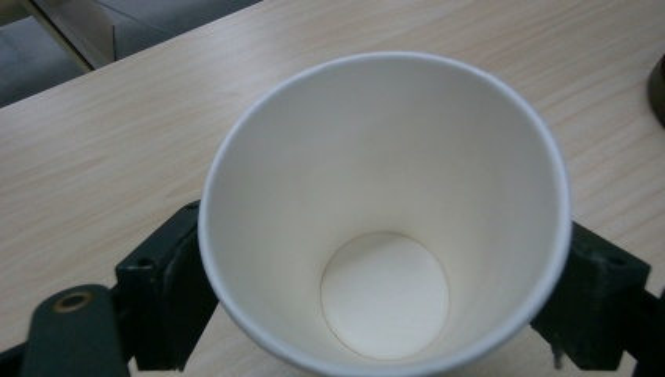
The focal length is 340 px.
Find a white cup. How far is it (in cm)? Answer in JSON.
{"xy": [385, 220], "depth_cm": 14.5}
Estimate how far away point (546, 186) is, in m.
0.06
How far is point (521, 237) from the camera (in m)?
0.07
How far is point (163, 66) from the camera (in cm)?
26.9
